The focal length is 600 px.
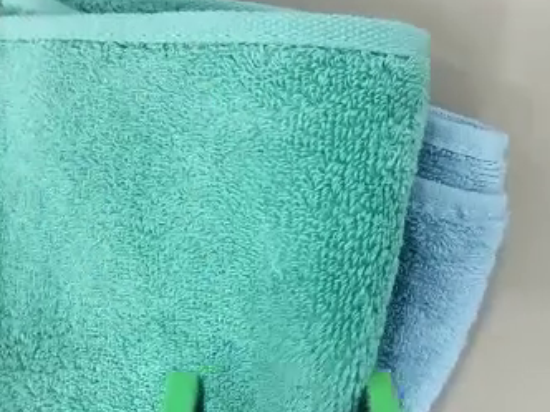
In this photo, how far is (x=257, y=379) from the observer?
0.153 metres

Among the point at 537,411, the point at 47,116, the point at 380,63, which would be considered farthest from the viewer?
the point at 537,411

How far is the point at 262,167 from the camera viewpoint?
0.478ft

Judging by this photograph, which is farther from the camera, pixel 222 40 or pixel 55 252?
pixel 55 252

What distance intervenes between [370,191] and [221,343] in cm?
5.6

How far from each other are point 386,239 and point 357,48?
46 millimetres

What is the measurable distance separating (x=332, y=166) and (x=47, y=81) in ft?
0.281

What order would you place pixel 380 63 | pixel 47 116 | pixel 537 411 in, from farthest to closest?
pixel 537 411
pixel 47 116
pixel 380 63

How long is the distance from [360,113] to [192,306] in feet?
0.214

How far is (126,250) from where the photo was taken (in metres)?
0.158

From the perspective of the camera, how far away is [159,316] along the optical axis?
0.156 m

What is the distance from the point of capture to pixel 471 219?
16.1 cm

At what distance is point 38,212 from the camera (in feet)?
0.547

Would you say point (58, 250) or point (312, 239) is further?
point (58, 250)

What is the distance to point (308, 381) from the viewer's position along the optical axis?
0.148m

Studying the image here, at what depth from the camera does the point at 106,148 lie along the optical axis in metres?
0.157

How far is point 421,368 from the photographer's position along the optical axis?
0.174 metres

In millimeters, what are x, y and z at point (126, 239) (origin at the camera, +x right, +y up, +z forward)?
(-40, -9, 158)

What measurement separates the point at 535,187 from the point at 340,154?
79mm

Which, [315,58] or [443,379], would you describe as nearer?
[315,58]

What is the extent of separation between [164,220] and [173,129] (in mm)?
24

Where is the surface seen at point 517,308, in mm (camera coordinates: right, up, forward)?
(82, -34, 190)

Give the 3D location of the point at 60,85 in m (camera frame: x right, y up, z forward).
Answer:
(-0.060, 0.035, 0.160)
